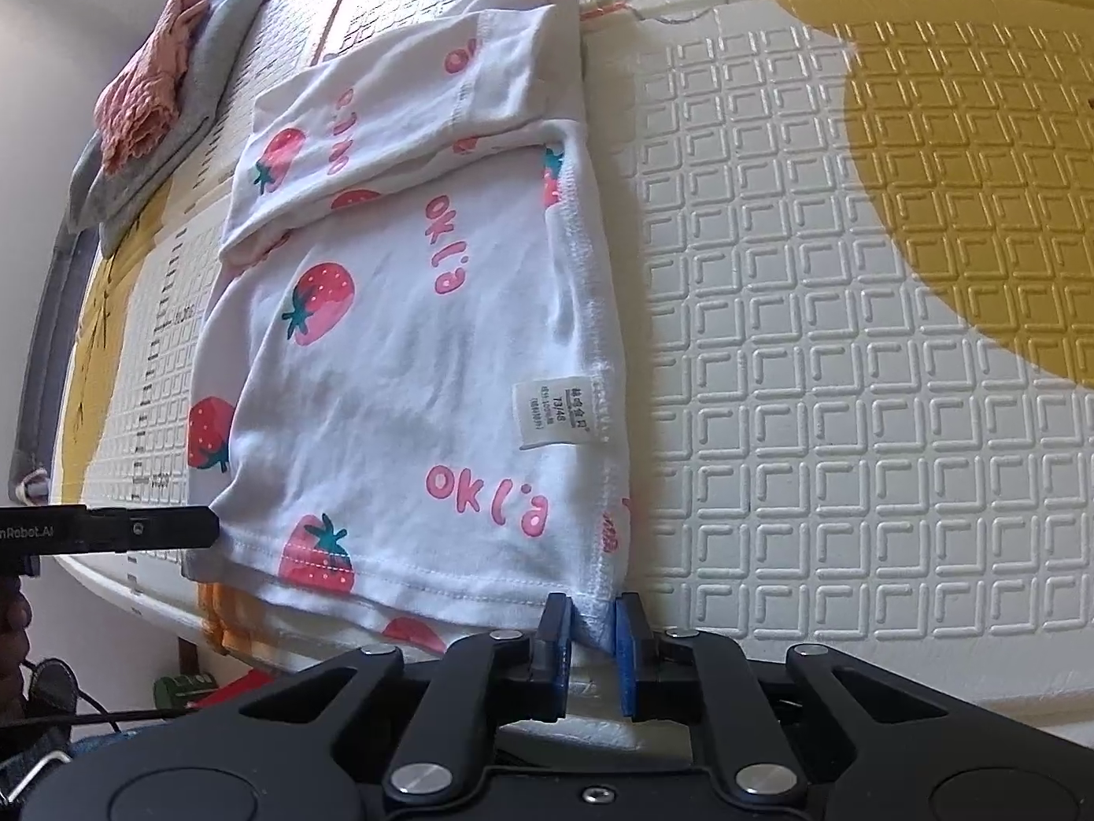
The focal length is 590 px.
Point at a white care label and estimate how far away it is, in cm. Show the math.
Position in the image: (559, 411)
Endpoints: (552, 380), (559, 443)
Span in the image = sqrt((559 - 552)^2 + (443 - 380)^2) = 63 px
Actual span: about 2.0 cm
Depth = focal length * actual span / span in the image = 590 * 2.0 / 63 = 18.7 cm
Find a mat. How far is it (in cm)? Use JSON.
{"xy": [877, 364], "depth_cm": 15.4}
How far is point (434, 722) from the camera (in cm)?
6.2
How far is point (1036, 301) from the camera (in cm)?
13.6
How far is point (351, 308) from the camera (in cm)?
22.9
